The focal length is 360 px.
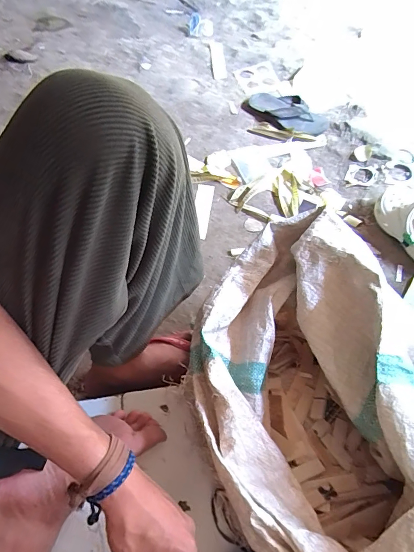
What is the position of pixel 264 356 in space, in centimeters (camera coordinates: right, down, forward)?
(7.5, 10.5, 46.7)

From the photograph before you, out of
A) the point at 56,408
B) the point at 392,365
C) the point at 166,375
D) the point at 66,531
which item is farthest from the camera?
the point at 166,375

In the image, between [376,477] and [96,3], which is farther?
[96,3]

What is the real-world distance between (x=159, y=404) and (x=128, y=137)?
396mm

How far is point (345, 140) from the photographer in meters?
1.04

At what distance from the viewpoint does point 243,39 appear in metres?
1.26

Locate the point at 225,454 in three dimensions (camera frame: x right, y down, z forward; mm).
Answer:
(20, 197, 395)

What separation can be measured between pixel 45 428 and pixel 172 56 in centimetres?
131.7

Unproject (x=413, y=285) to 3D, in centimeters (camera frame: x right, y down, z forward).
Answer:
(44.4, 2.0, 76.9)

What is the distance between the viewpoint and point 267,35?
1.26 m

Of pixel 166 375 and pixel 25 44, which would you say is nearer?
pixel 166 375

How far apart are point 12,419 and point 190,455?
0.886 ft

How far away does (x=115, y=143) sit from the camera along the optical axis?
0.25m

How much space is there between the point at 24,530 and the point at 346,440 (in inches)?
16.50

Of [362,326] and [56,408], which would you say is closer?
[56,408]

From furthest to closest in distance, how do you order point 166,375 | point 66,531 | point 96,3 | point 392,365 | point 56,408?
point 96,3
point 166,375
point 66,531
point 392,365
point 56,408

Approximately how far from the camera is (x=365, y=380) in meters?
0.45

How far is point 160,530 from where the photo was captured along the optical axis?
32.6 cm

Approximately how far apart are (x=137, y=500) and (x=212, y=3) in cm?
162.6

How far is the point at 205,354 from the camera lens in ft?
1.46

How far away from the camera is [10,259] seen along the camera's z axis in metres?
0.30

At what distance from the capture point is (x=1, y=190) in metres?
0.28

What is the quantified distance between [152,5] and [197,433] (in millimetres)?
1508
